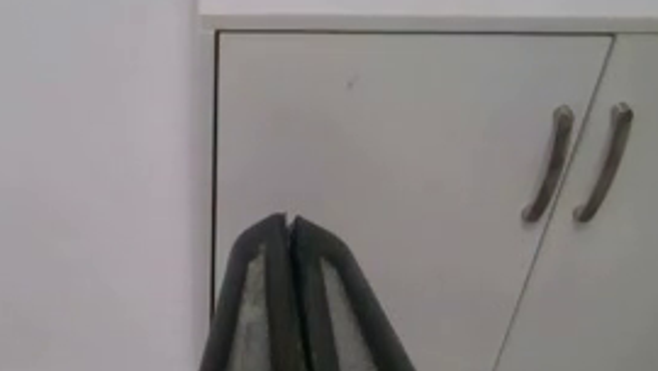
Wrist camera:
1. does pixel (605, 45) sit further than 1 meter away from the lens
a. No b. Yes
a
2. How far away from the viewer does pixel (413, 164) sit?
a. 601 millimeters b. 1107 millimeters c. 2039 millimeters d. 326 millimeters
a
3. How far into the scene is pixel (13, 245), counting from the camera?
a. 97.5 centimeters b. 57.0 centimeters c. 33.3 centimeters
a
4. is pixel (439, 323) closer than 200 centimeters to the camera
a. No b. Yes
b
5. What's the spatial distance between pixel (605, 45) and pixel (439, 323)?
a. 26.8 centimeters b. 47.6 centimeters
a
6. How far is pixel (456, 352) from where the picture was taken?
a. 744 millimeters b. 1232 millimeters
a
